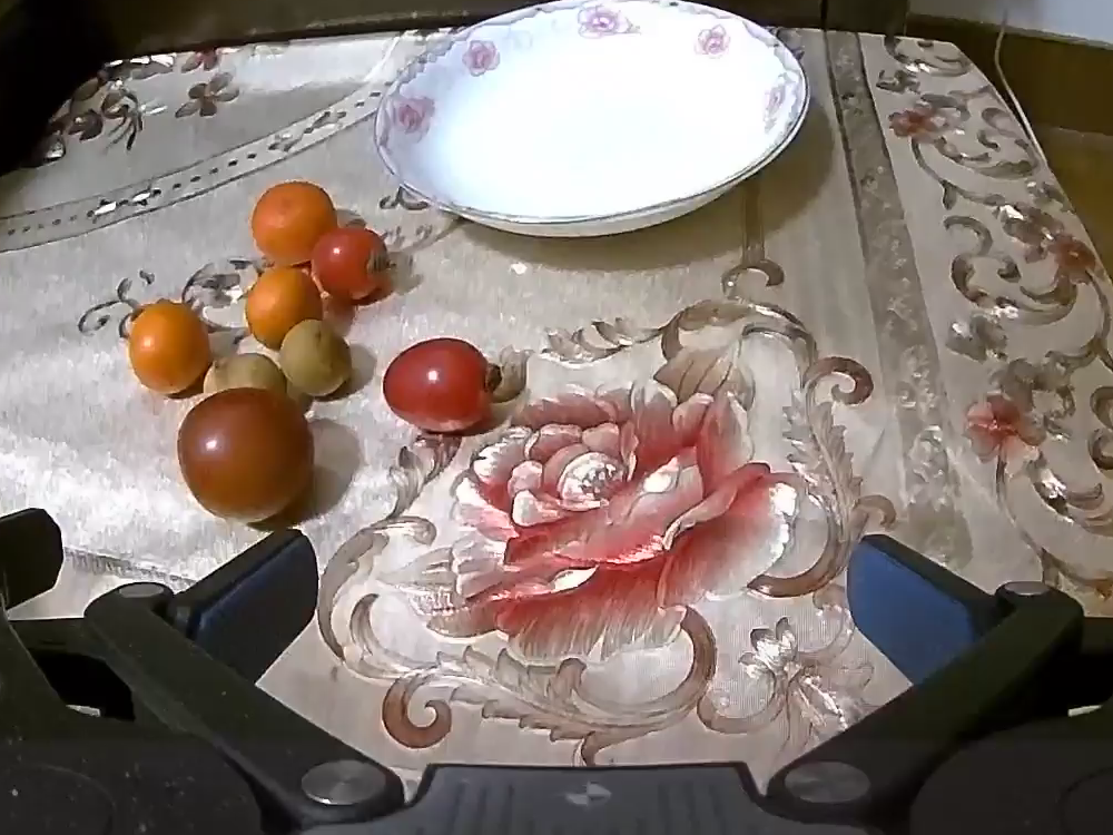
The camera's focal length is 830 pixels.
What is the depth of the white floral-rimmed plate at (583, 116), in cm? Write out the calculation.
Actual span ≈ 17.8 cm
Edges: (375, 138), (807, 95)
Span in pixels = √((807 − 375)² + (138 − 95)²) = 434 px
Distance from the camera = focal length × actual span ÷ span in pixels = 830 × 17.8 ÷ 434 = 34.0 cm
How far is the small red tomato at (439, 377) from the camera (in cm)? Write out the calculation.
Actual span ≈ 2.9 cm
Edges: (439, 339), (439, 432)
Span in pixels = 432 − 339 = 93 px
Distance from the camera = focal length × actual span ÷ span in pixels = 830 × 2.9 ÷ 93 = 25.9 cm
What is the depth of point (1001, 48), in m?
0.776
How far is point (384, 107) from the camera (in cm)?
34.3
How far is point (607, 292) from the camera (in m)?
0.300
